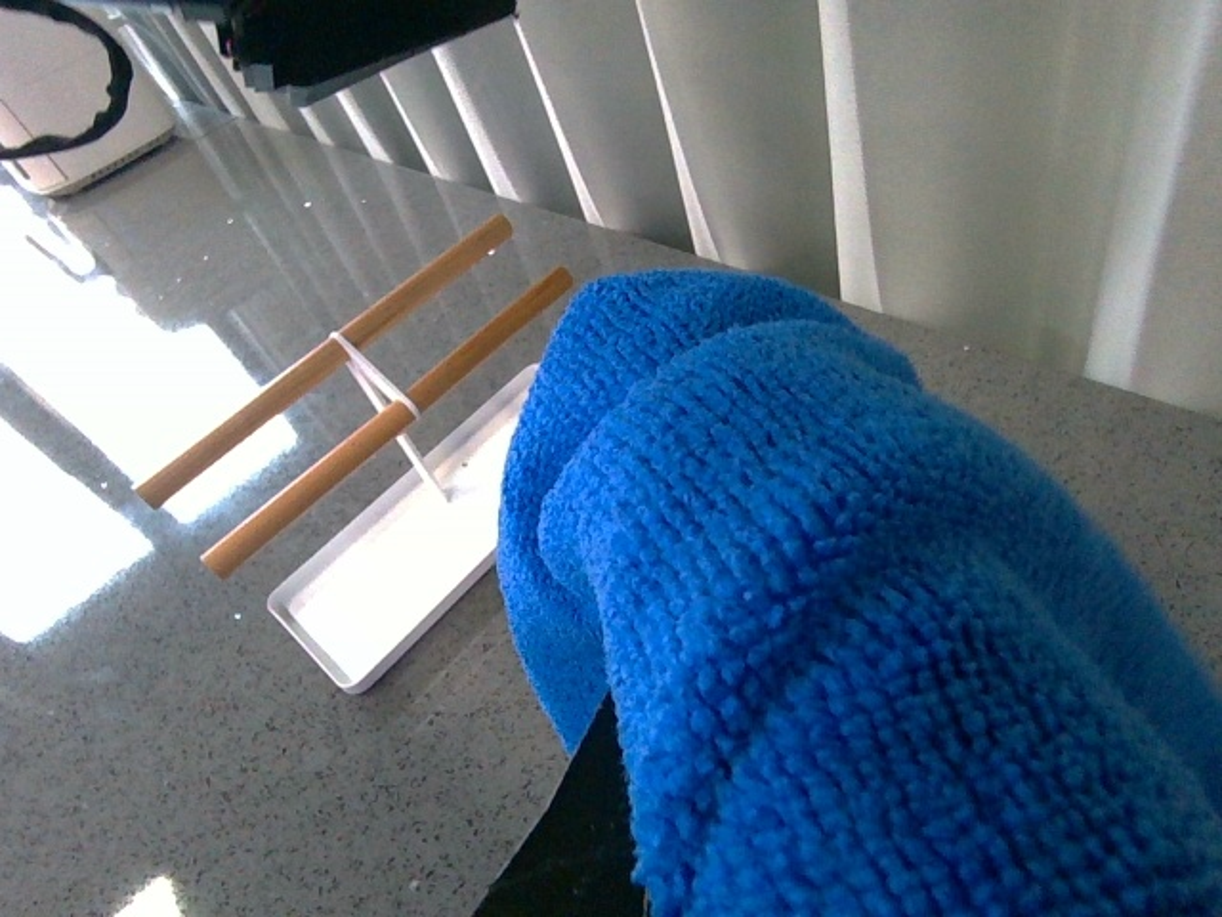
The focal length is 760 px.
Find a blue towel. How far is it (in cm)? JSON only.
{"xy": [905, 696], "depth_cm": 5.6}
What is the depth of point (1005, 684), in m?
0.06
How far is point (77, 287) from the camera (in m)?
1.04
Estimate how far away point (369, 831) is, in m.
0.35
